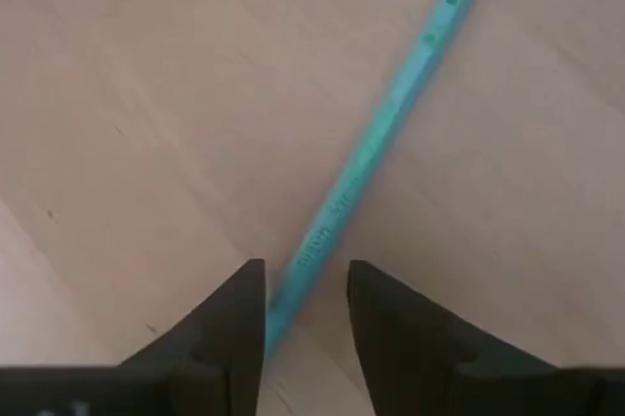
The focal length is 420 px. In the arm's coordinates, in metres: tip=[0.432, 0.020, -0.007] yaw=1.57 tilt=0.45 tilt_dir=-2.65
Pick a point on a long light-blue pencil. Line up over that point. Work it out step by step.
Long light-blue pencil: at (379, 130)
Spot straight below the gripper: (315, 281)
Error right in the image ≈ 0.017 m
Error up in the image ≈ 0.039 m
Image right, in the arm's axes = (cos(yaw), sin(yaw)) = (cos(1.57), sin(1.57)) = (0.001, 1.000)
Image up, in the arm's axes = (-sin(yaw), cos(yaw)) = (-1.000, 0.001)
Move = error right · image right + error up · image up = 0.017 · (0.001, 1.000) + 0.039 · (-1.000, 0.001) = (-0.039, 0.017) m
New position = tip + move = (0.432, 0.020) + (-0.039, 0.017) = (0.393, 0.037) m
Length of the move = √((-0.039)² + 0.017²) = 0.043 m
Lined up already (within 0.02 m)? 0.043 ≥ 0.02, so no
